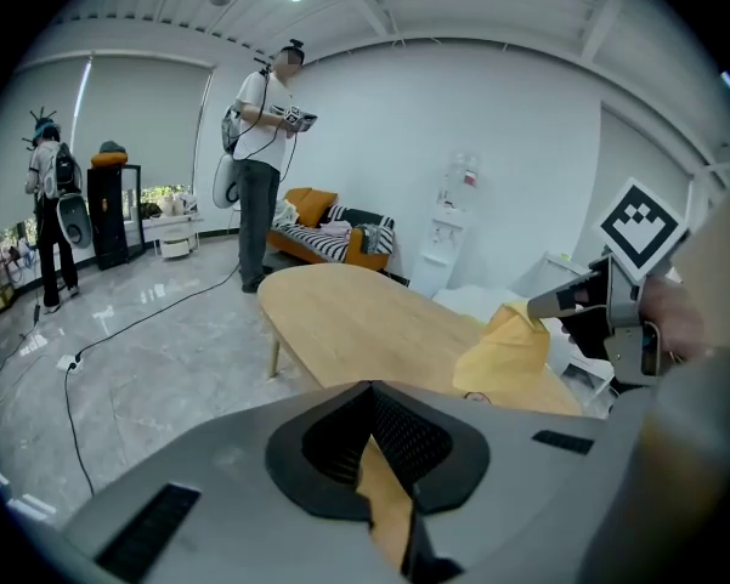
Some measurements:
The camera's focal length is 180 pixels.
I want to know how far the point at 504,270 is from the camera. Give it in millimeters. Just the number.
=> 1357
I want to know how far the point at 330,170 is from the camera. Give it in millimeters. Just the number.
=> 1854
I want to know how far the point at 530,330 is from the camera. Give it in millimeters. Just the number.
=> 180
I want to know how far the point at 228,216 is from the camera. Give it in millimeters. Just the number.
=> 2213
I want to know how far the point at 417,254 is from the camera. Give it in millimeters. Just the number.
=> 1708
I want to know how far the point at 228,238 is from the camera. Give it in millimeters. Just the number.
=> 2214
